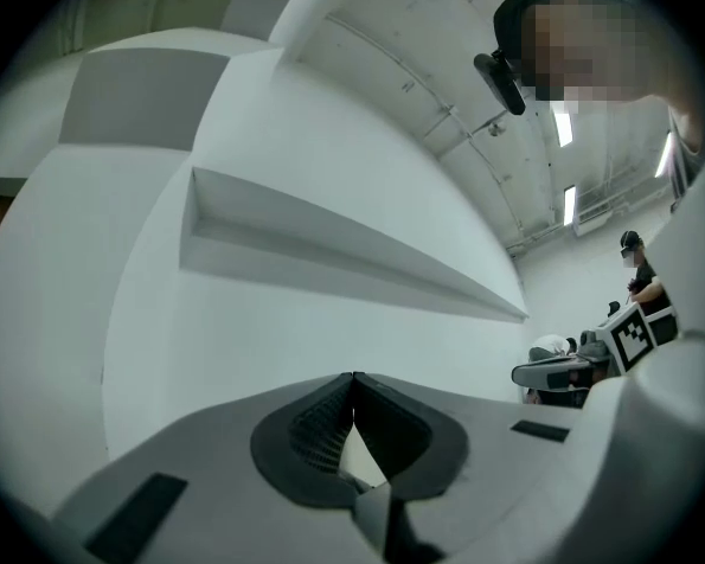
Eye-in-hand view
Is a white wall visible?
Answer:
yes
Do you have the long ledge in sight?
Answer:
yes
